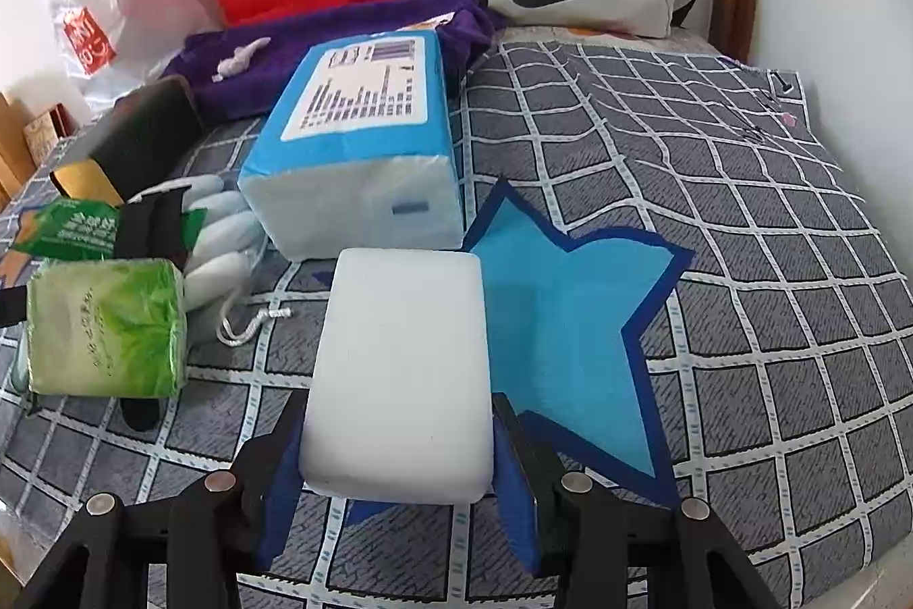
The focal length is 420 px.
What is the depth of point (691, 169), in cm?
19.2
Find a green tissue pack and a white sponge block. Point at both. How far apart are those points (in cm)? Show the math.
Green tissue pack: pixel (106, 325), depth ≈ 13.8 cm
White sponge block: pixel (399, 402), depth ≈ 10.3 cm
Offset in the image plane ≈ 11.9 cm
Depth offset = 13.8 − 10.3 = 3.5 cm
Straight-line distance = √(offset in the image plane² + depth offset²) = √(11.9² + 3.5²) = 12.4 cm
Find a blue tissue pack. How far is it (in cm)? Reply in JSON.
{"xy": [350, 161], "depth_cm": 15.1}
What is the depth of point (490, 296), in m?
0.16
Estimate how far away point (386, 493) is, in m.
0.09
